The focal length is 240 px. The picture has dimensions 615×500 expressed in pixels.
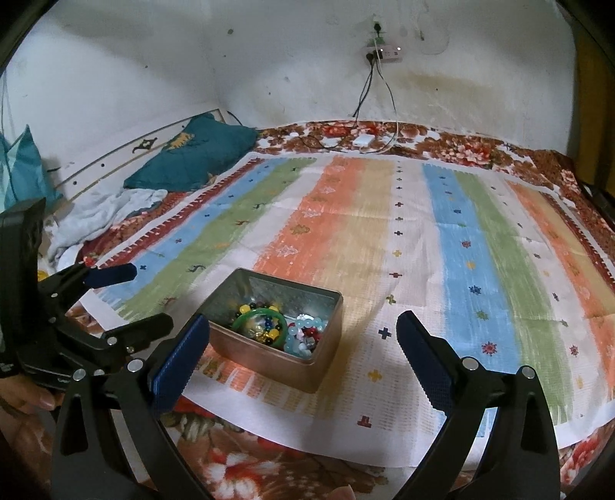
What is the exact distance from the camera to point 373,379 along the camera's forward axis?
0.711 feet

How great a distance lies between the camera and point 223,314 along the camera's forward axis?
0.279m

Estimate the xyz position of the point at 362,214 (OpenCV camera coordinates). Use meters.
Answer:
(0.121, -0.081, 0.499)

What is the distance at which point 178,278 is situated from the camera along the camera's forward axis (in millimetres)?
387

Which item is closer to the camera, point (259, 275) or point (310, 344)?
point (310, 344)

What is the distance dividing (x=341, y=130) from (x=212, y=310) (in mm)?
1057

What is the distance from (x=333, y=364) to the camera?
0.241 metres

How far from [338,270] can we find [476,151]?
90.0 cm

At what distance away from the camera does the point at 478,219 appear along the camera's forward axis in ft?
1.442

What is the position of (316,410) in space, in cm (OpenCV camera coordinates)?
(1.0, 15.8, 19.9)

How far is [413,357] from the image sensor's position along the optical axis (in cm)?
9.1

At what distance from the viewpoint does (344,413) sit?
0.189 metres

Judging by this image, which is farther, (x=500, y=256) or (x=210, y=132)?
(x=210, y=132)

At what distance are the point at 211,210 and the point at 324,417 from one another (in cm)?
57.0

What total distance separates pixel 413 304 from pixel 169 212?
69.0 centimetres

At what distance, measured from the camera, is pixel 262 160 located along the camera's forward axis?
0.928 meters

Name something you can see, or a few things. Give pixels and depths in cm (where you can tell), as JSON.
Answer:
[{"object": "striped cloth", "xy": [422, 238], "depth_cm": 40.8}, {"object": "green bangle", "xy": [257, 313]}, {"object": "teal pillow", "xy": [192, 158], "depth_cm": 80.0}, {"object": "pale blue bead bracelet", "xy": [296, 340]}, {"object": "open metal tin", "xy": [320, 362], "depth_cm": 20.6}]

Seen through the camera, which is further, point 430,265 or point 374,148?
point 374,148
